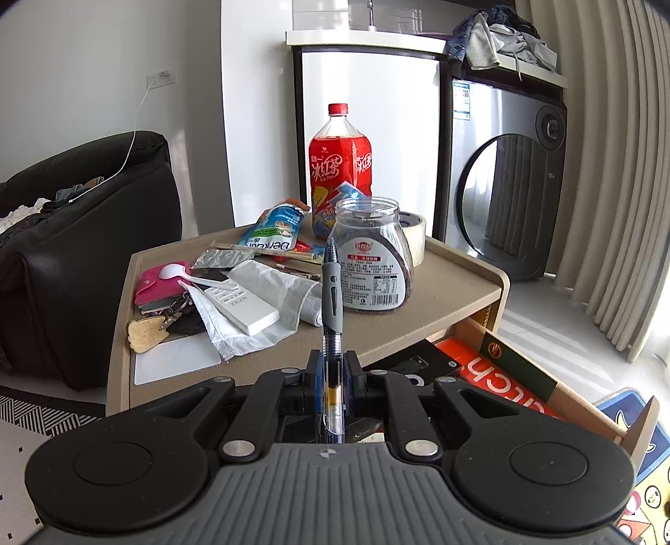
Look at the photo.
Tell me how far it is between the low beige side table located at (440, 289) and the point at (389, 151). In centimeters, please. Digits only. It may not be in the frame, in which case answer none.
76.8
What depth would a depth sensor at the camera report for the pink pouch? In centimeters, please. Digits only. It may not be in the frame, in which case answer none.
34.5
In this picture, how far from the camera is the white remote? In centimeters, please. Digits only. It may not be in the frame, in which case answer none.
30.9
Please tell me the depth of the point at (248, 247) as seen from the camera. In centimeters, please. Digits only.
46.2
Is the point at (215, 385) more remote from the camera than the black sofa? It may not be in the frame, in which case answer none.
No.
Looking at this photo, is the point at (430, 330) farther from the camera than the point at (304, 21)?
No.
